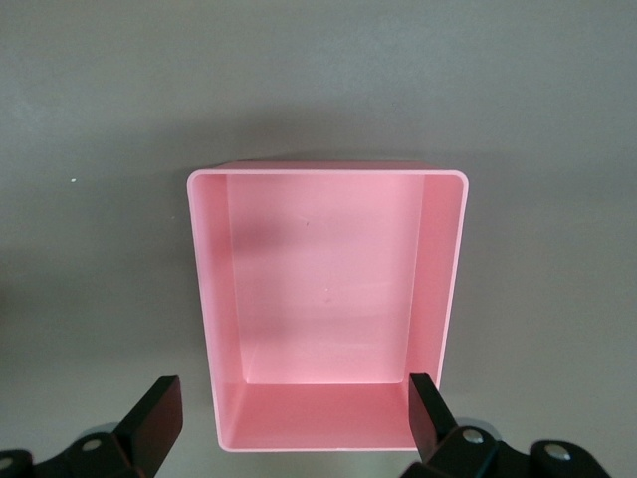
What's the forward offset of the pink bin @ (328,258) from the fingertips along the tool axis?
11.5in

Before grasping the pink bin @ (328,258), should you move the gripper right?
yes

